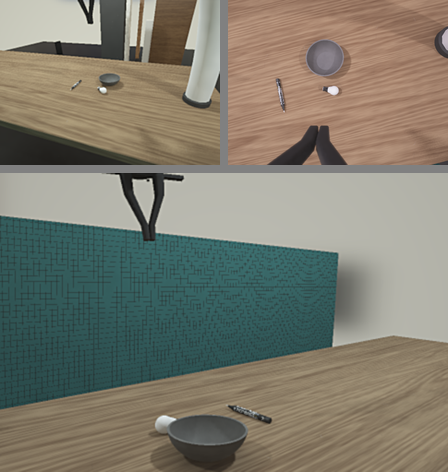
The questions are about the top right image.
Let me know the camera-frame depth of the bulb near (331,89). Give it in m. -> 0.364 m
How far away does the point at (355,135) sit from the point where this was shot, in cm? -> 36.7 cm
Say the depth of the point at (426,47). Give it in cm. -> 39.5 cm
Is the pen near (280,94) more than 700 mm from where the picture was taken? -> No
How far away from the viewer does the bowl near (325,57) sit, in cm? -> 39.7 cm
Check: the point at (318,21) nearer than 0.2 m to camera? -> No
